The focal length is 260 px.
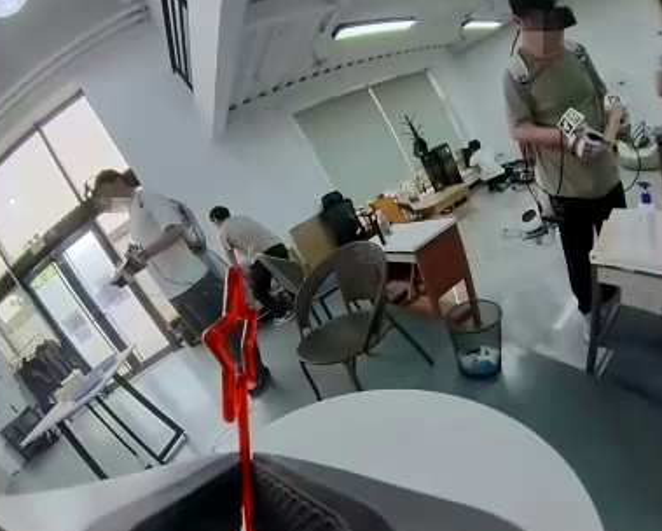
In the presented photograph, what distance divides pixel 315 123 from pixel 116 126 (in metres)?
3.010

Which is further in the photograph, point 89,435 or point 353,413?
point 89,435

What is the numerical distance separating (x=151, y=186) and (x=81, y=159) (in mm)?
1346

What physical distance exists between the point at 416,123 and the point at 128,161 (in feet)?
15.933

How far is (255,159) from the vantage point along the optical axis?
12.370 feet

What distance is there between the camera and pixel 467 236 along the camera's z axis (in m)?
3.338

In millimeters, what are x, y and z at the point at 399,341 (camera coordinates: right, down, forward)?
(423, 440, 1583)

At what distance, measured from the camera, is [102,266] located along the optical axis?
9.951 ft

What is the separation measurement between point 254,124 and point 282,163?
2.342 ft

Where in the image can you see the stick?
(241,413)

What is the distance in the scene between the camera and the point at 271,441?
1.193 feet

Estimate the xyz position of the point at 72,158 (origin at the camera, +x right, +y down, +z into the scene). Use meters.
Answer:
(-3.700, -1.928, 2.786)

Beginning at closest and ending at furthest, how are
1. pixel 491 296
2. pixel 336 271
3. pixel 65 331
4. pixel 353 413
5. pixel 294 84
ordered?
pixel 353 413, pixel 336 271, pixel 491 296, pixel 65 331, pixel 294 84

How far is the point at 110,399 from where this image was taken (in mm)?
2476

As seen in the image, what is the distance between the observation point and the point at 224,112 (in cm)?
290.8

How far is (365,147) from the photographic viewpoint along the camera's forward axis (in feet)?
15.156

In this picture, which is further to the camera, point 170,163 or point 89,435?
point 170,163

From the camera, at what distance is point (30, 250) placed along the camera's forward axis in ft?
7.951
